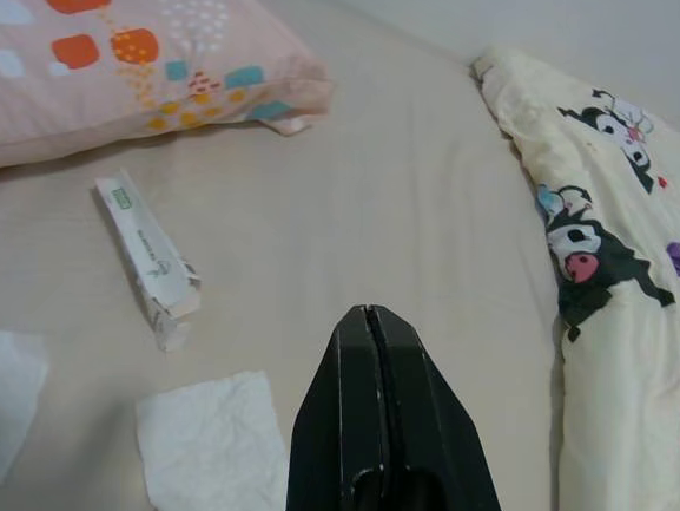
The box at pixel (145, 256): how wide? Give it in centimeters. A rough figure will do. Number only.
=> 4
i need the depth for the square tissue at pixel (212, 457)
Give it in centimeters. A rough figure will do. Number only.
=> 32
